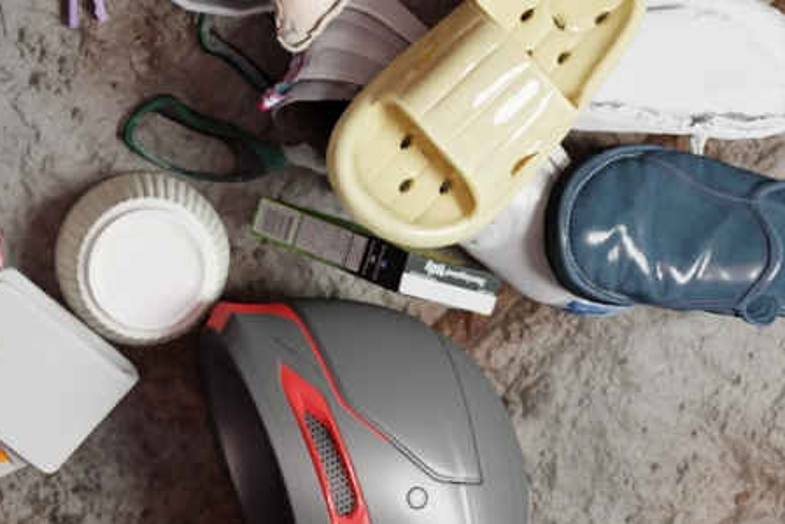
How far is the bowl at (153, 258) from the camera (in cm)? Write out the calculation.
Endpoints: (55, 258), (230, 258)
Actual span ≈ 11.3 cm
Span in the image = 230 - 55 = 175 px
Focal length ≈ 1610 px
Distance = focal length × actual span / span in the image = 1610 × 11.3 / 175 = 104.0 cm
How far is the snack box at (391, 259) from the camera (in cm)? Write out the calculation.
Endpoints: (254, 215), (496, 302)
Actual span ≈ 16.0 cm
Span in the image = √((496 - 254)² + (302 - 215)²) = 257 px
Distance = focal length × actual span / span in the image = 1610 × 16.0 / 257 = 100.2 cm
